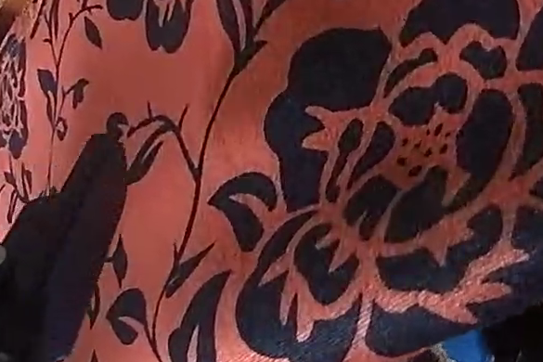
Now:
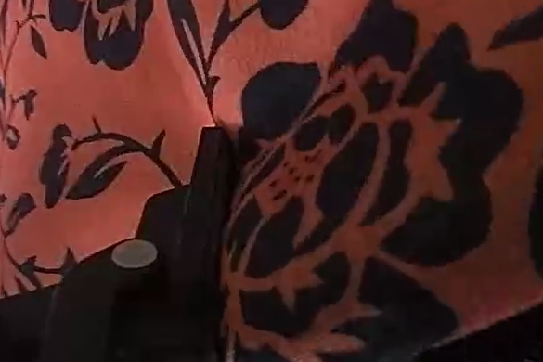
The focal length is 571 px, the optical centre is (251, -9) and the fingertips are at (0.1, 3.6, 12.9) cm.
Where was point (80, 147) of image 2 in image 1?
[134, 133]
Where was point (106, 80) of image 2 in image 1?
[162, 64]
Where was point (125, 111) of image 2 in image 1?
[180, 93]
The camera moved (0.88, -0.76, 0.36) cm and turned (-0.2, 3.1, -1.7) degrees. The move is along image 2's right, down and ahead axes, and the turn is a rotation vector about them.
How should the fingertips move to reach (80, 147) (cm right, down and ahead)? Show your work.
Same point in image 1: (134, 133)
Lens distortion: too large to triangulate
Estimated depth: about 16.1 cm
Right of the camera: about -5.1 cm
Down from the camera: about 4.7 cm
Offset = (right, down, depth) - fingertips = (-5.1, 4.7, 16.1) - (0.1, 3.6, 12.9) = (-5.2, 1.1, 3.2) cm
Is that point where the fingertips would close? no
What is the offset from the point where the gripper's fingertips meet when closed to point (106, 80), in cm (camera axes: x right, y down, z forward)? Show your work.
Same point in image 1: (162, 64)
Lens distortion: too large to triangulate
Estimated depth: about 16.0 cm
Right of the camera: about -4.2 cm
Down from the camera: about 2.6 cm
Offset = (right, down, depth) - fingertips = (-4.2, 2.6, 16.0) - (0.1, 3.6, 12.9) = (-4.3, -1.0, 3.1) cm
Is that point where the fingertips would close? no
